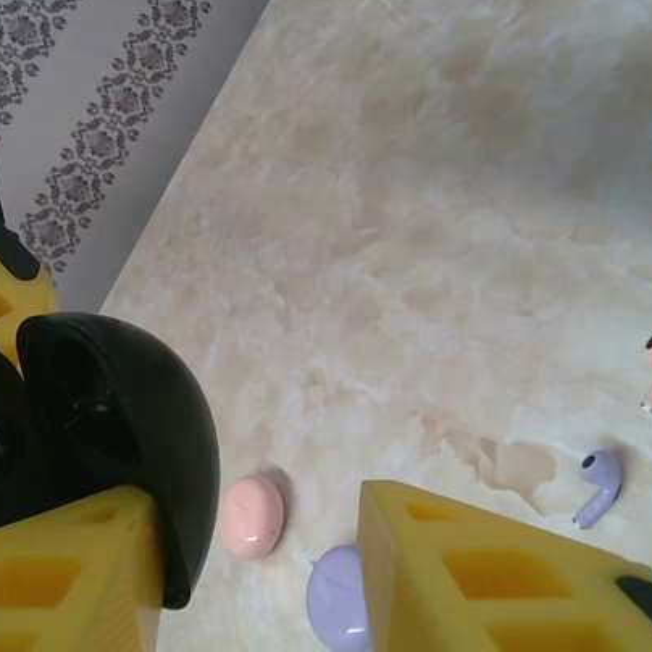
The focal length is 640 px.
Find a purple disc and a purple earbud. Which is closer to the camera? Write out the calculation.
Purple disc: pixel (334, 596), depth ≈ 30.5 cm
Purple earbud: pixel (601, 470), depth ≈ 25.1 cm
Compare the depths: 25.1 < 30.5
Closer: purple earbud
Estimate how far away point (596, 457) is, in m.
0.252
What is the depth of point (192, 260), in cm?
60.1
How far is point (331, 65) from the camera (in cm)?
56.7
